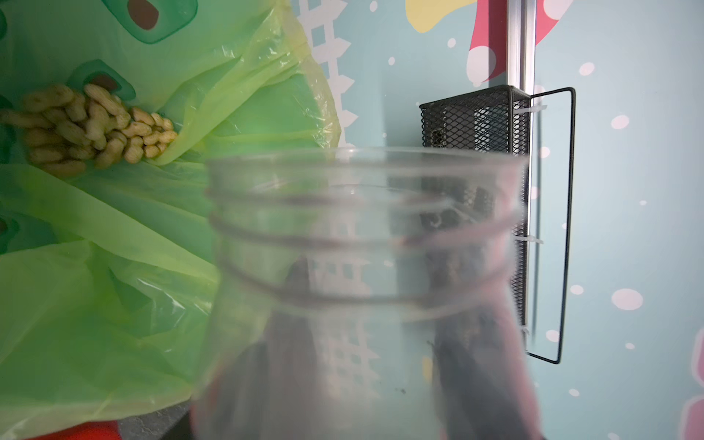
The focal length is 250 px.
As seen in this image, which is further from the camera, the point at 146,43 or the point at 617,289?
the point at 617,289

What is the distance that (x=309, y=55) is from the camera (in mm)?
194

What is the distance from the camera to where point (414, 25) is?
40.4 cm

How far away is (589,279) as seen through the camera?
0.375 meters

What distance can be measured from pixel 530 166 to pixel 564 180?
1.95 inches

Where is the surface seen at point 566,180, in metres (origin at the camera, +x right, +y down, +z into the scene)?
(0.321, -0.044, 0.357)

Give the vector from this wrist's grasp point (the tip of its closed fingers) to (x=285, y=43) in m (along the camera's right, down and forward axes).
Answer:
(-0.045, -0.166, 0.083)

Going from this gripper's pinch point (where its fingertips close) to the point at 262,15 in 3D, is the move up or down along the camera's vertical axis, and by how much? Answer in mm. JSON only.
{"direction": "up", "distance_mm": 173}

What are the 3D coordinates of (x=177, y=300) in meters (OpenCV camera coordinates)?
(-0.107, 0.052, 0.156)

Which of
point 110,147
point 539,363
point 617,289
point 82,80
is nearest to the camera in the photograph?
point 82,80

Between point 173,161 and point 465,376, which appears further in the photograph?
point 173,161

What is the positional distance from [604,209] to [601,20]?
0.744 feet

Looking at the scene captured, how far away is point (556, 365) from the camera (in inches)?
16.72

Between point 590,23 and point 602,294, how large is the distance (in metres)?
0.352

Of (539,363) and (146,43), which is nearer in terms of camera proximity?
(146,43)

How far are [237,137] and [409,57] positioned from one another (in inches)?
13.15

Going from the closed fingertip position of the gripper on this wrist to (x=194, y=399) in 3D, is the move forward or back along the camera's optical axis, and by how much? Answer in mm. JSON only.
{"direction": "back", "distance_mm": 29}

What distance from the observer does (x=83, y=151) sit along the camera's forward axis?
196 millimetres

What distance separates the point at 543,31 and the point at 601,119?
134 millimetres

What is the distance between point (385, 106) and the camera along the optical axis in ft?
1.502

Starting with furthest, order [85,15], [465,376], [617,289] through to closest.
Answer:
1. [617,289]
2. [85,15]
3. [465,376]

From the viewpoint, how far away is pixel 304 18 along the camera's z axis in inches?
19.27

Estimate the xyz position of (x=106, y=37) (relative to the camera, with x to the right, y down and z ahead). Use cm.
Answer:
(-16.5, -11.3, 16.9)

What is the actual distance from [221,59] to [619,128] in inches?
18.55

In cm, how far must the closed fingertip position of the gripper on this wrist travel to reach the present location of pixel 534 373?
53.6

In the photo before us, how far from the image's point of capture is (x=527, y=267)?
1.292ft

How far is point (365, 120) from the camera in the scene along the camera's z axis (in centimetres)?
48.3
